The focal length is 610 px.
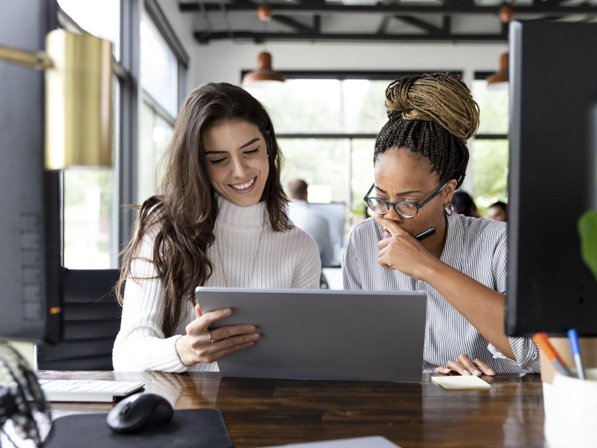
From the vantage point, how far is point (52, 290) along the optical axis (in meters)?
0.65

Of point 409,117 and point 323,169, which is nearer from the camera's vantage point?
point 409,117

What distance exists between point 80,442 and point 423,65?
25.2 feet

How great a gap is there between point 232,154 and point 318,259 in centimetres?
42

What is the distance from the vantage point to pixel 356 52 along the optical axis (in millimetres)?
7802

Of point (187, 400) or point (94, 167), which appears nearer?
point (94, 167)

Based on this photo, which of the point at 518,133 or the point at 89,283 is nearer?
the point at 518,133

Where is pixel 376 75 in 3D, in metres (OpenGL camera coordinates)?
(1.01, 1.92, -7.84)

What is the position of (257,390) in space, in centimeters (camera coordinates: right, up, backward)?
(-7, -30, -110)

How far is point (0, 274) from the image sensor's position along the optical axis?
2.12 feet

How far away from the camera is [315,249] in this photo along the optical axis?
1.89m

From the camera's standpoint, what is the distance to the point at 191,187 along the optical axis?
5.50 feet

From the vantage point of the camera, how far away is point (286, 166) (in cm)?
769

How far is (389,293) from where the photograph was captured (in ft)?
3.31

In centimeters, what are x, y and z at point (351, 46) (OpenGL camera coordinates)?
(68, 229, -780)

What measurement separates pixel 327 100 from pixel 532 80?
7291 mm

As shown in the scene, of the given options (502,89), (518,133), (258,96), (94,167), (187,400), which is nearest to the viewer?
(94,167)

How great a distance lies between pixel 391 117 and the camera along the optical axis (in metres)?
1.78

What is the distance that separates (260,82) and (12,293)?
190 inches

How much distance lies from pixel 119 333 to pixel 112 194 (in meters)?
3.33

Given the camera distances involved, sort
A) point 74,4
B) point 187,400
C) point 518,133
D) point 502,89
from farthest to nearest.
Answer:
point 502,89
point 74,4
point 187,400
point 518,133

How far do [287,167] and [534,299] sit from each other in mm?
7165

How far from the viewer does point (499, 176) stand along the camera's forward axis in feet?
25.8
